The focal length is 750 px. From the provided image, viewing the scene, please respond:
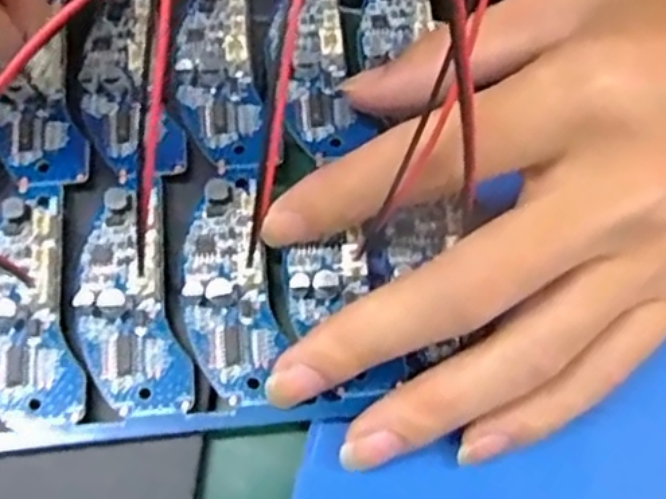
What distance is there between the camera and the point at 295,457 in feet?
0.608

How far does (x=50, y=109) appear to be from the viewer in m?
0.216

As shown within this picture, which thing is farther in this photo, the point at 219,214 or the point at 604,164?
the point at 219,214

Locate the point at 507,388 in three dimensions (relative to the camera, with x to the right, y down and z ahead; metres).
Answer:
(0.040, 0.031, 0.166)

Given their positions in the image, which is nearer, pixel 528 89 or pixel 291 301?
pixel 528 89

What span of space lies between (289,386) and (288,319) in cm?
2.1

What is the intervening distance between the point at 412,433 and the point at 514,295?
0.040 m

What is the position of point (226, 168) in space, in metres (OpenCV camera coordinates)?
(-0.028, -0.021, 0.206)

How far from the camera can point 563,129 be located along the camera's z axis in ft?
0.513

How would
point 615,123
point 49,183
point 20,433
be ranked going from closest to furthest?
point 615,123 → point 20,433 → point 49,183

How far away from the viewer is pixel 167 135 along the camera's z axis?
0.211 metres

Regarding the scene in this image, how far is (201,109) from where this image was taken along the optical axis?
0.700ft

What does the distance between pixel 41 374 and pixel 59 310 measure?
0.017 m

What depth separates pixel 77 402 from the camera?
183 millimetres

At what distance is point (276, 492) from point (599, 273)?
0.093 metres

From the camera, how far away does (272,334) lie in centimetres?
18.8

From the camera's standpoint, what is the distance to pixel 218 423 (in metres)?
0.181

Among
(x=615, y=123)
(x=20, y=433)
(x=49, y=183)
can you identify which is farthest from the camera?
(x=49, y=183)

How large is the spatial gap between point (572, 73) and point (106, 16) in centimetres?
13.8

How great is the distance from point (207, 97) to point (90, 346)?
75 mm

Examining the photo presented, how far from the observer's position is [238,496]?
183mm

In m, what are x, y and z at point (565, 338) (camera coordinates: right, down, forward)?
(0.052, 0.020, 0.164)

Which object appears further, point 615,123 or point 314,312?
point 314,312
